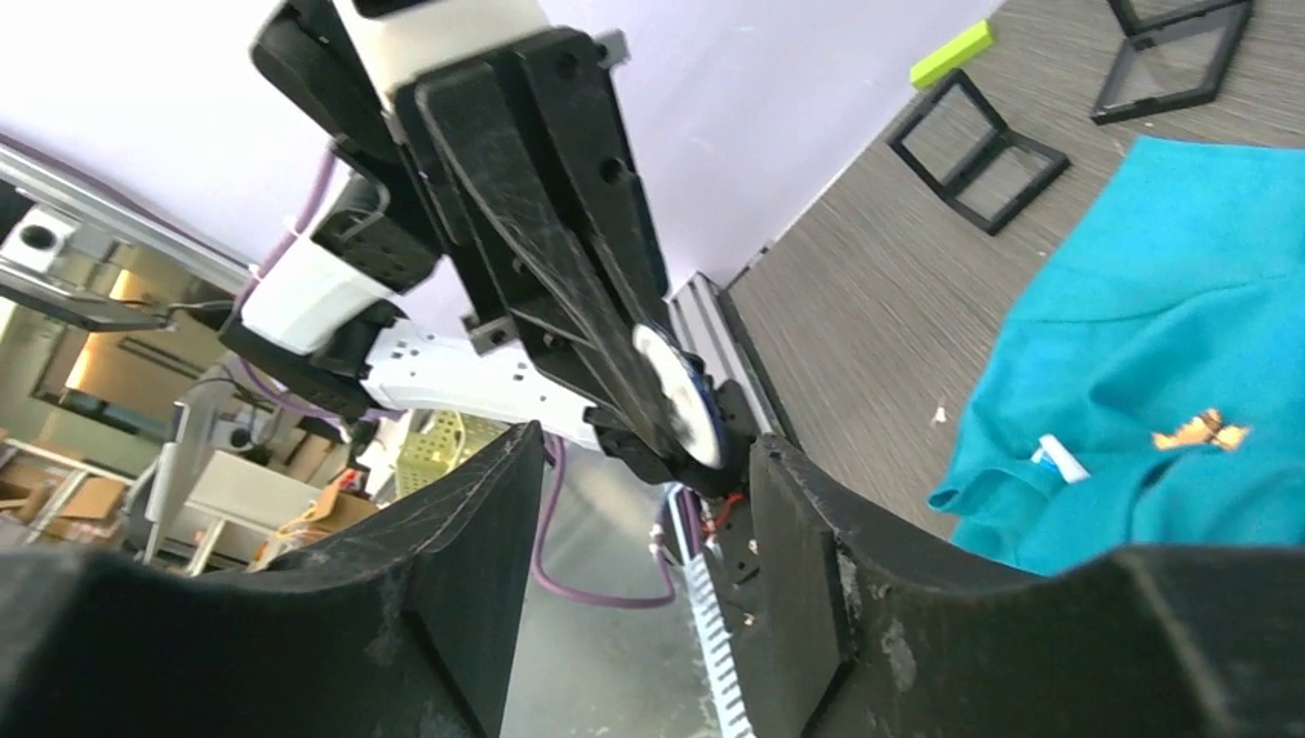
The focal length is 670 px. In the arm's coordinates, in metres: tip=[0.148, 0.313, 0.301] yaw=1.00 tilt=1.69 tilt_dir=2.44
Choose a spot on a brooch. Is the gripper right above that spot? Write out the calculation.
Brooch: pixel (679, 397)
Going straight down, the gripper lands: below the image
Error right in the image ≈ -0.003 m
Error up in the image ≈ 0.031 m
Image right, in the arm's axes = (cos(yaw), sin(yaw)) = (cos(1.00), sin(1.00)) = (0.540, 0.841)
Image up, in the arm's axes = (-sin(yaw), cos(yaw)) = (-0.841, 0.540)
Move = error right × image right + error up × image up = -0.003 × (0.540, 0.841) + 0.031 × (-0.841, 0.540) = (-0.028, 0.014) m
Target = tip + move = (0.148, 0.313) + (-0.028, 0.014) = (0.120, 0.327) m
Distance to move = √((-0.028)² + 0.014²) = 0.031 m
Lined up (within 0.02 m)? 0.031 ≥ 0.02, so no
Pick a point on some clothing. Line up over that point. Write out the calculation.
Clothing: pixel (1185, 308)
Going straight down, the gripper lands: below the image
Error right in the image ≈ 0.121 m
Error up in the image ≈ 0.175 m
Image right, in the arm's axes = (cos(yaw), sin(yaw)) = (cos(1.00), sin(1.00)) = (0.540, 0.841)
Image up, in the arm's axes = (-sin(yaw), cos(yaw)) = (-0.841, 0.540)
Move = error right × image right + error up × image up = 0.121 × (0.540, 0.841) + 0.175 × (-0.841, 0.540) = (-0.082, 0.196) m
Target = tip + move = (0.148, 0.313) + (-0.082, 0.196) = (0.066, 0.509) m
Distance to move = √((-0.082)² + 0.196²) = 0.212 m
Already lined up (within 0.02 m)? 0.212 ≥ 0.02, so no
